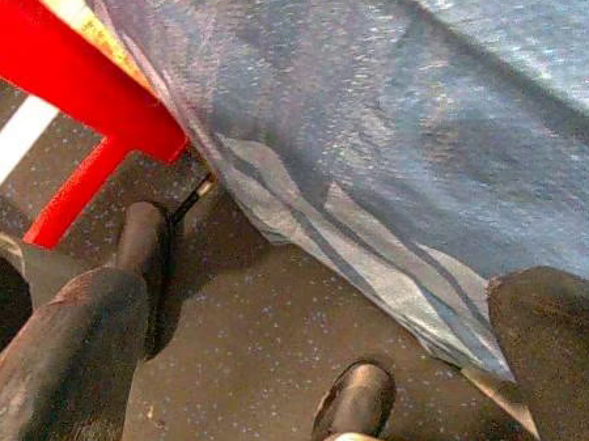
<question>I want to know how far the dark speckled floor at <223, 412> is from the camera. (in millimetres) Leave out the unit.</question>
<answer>634</answer>
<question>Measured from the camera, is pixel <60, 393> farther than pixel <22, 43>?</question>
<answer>no</answer>
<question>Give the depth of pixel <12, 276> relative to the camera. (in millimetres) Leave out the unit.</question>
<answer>328</answer>
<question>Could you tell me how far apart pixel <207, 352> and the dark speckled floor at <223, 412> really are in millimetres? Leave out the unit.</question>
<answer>75</answer>
